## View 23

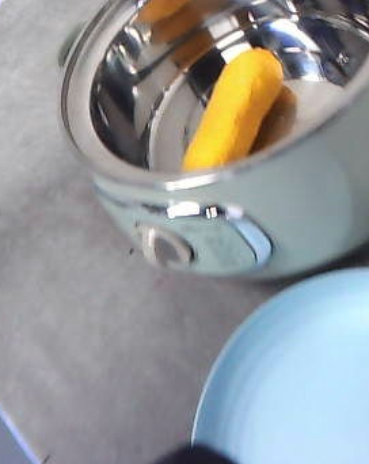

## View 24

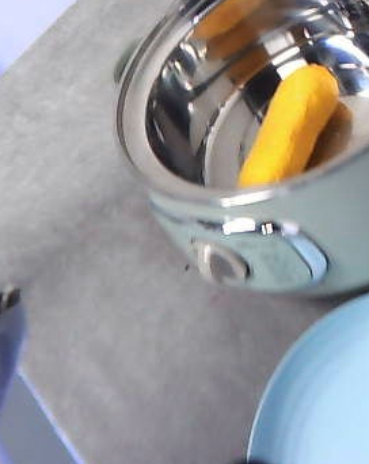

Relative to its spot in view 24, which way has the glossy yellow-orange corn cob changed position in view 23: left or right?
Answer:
Left
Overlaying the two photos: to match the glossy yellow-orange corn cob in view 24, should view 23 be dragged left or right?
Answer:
Right
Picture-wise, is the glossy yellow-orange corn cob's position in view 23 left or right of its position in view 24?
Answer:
Left
